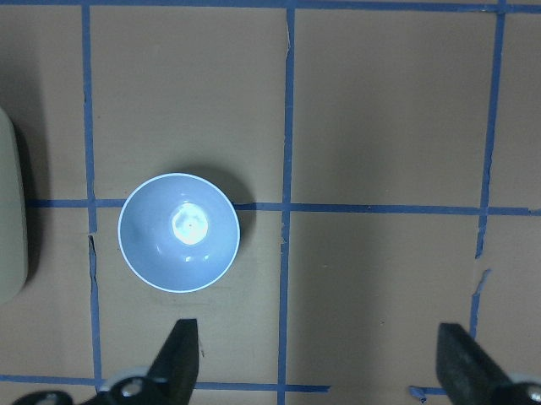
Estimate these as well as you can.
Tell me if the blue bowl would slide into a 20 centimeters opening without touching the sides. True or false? true
